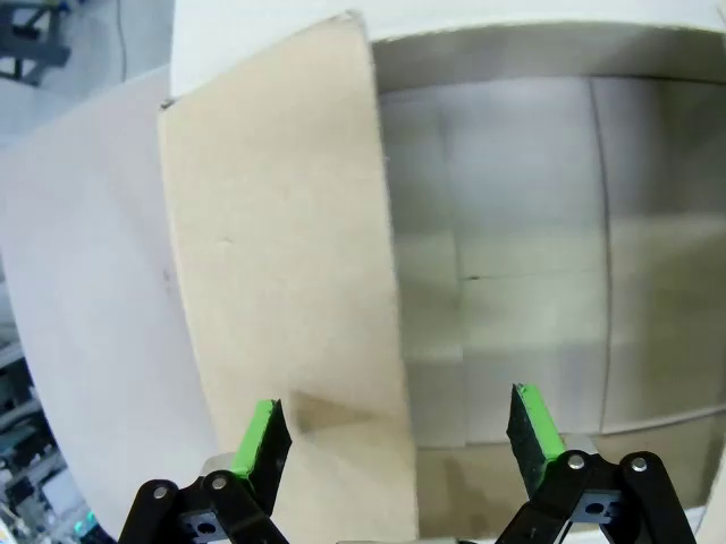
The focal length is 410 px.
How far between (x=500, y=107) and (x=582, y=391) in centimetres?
19.7

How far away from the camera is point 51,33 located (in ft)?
3.866

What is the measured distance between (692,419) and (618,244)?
162 millimetres

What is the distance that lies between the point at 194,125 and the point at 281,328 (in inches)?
3.64

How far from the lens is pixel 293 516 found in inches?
6.93

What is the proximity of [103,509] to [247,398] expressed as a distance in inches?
20.50

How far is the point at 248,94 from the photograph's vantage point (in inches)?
5.14

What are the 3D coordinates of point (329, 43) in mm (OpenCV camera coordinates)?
(-10, -68, 106)

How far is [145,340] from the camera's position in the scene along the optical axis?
1.108 feet

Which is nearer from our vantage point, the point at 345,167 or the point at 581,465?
the point at 581,465

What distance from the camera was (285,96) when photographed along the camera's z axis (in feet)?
0.396

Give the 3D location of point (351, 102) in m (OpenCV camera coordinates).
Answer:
(-0.003, -0.049, 0.107)

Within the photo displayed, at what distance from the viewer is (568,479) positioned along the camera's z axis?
8.3cm

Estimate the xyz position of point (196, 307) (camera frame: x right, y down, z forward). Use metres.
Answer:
(-0.078, 0.014, 0.182)

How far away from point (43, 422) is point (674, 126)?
7.244 ft

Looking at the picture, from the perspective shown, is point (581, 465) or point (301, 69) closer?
point (581, 465)

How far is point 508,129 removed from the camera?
229mm

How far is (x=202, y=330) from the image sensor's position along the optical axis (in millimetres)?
184

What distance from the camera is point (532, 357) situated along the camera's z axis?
0.838ft

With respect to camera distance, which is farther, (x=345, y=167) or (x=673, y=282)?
(x=673, y=282)

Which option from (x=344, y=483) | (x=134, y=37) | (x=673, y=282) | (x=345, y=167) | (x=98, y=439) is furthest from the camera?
(x=134, y=37)

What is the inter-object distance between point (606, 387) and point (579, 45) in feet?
0.718

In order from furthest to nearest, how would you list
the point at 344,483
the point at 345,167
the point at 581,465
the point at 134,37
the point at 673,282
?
1. the point at 134,37
2. the point at 673,282
3. the point at 344,483
4. the point at 345,167
5. the point at 581,465
